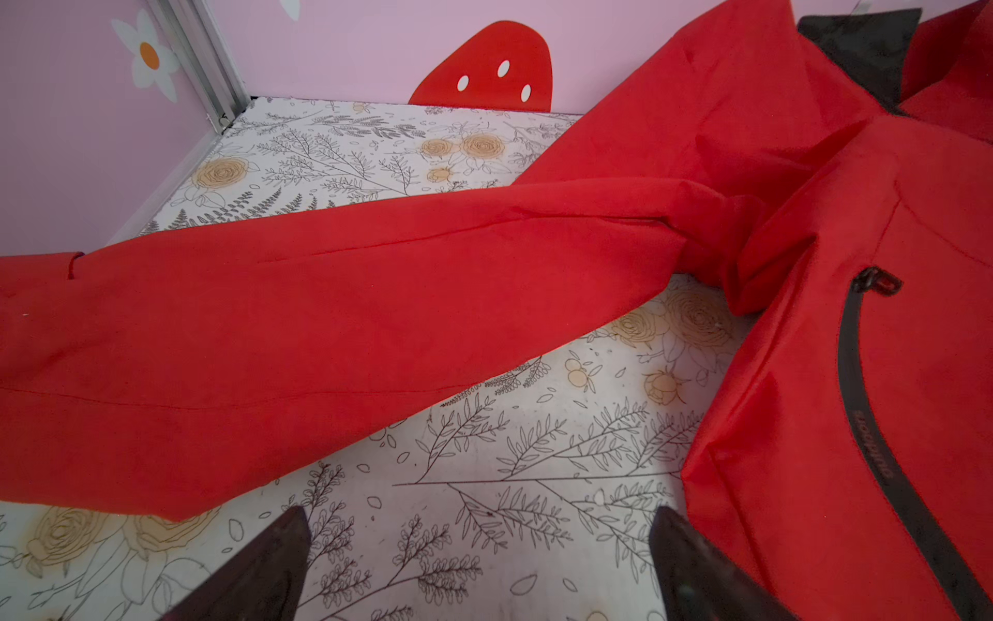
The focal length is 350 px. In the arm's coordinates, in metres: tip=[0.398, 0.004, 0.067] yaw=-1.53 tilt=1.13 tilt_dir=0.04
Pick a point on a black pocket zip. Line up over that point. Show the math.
Black pocket zip: at (860, 419)
Where the gripper would land: (488, 543)
Offset right in the image ≈ 0.165 m
Offset up in the image ≈ 0.042 m
Image right, in the arm's axes = (cos(yaw), sin(yaw)) = (cos(-1.53), sin(-1.53)) = (0.041, -0.999)
Image up, in the arm's axes = (-sin(yaw), cos(yaw)) = (0.999, 0.041)
Move = offset right × image right + offset up × image up = 0.165 × (0.041, -0.999) + 0.042 × (0.999, 0.041) = (0.049, -0.163) m
Target = tip + move = (0.398, 0.004) + (0.049, -0.163) = (0.447, -0.159) m
Length of the move = √(0.049² + (-0.163)²) = 0.170 m
Lined up before the move (within 0.02 m)? 0.170 ≥ 0.02, so no
